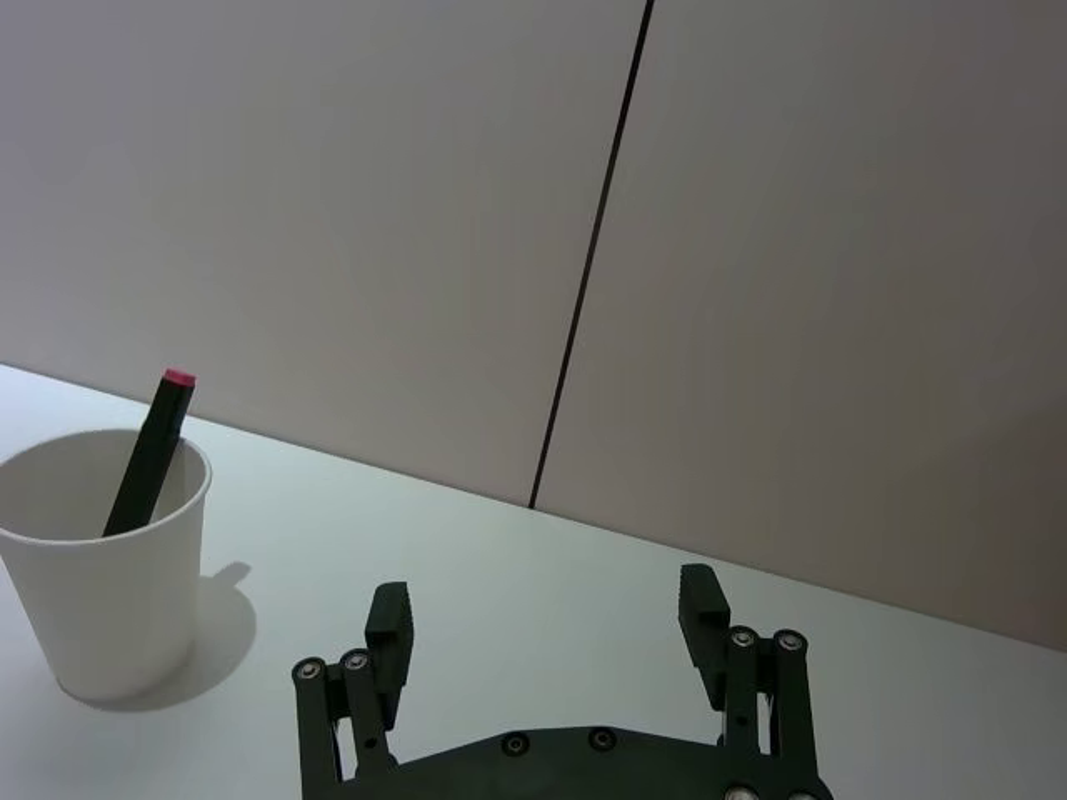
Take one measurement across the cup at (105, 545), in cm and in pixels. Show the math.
Actual size ≈ 13.6 cm
Edge pixels: (105, 430), (105, 700)
Size in the image = 700 - 430 = 270 px
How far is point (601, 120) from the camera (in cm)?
38.3
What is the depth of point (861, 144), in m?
0.359
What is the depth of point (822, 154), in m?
0.365
